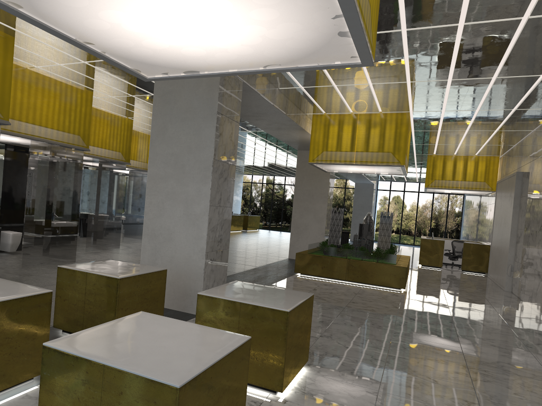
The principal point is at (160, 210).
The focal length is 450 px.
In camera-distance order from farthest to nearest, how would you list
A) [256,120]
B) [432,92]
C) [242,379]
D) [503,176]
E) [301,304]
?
[503,176] → [256,120] → [432,92] → [301,304] → [242,379]

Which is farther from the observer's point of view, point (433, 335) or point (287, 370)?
point (433, 335)

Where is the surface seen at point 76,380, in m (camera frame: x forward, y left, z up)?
(3.55, 0.67, -1.34)

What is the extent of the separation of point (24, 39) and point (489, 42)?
9684 millimetres

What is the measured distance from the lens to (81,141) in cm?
1524

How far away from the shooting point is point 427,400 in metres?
6.12

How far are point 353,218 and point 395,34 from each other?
36016 millimetres

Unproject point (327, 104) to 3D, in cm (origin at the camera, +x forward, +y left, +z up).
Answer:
(1453, -536, 340)

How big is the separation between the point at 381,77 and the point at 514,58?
2.67 m

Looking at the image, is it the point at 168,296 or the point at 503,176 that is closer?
the point at 168,296

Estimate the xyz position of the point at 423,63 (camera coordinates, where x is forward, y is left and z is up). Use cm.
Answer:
(1002, -582, 325)

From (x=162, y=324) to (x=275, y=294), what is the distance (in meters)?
2.68

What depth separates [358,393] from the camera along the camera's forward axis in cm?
616

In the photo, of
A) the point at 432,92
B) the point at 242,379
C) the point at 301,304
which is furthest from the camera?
the point at 432,92

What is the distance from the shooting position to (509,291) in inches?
673

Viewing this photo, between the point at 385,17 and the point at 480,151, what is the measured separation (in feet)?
57.2

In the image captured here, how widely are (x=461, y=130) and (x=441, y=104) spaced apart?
14.8 feet

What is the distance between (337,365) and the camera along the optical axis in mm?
7244

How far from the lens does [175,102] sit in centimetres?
1006

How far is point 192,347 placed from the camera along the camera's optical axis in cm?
394

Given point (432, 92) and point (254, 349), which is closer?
point (254, 349)

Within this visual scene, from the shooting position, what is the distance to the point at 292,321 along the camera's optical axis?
5886mm

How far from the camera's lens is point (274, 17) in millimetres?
4080
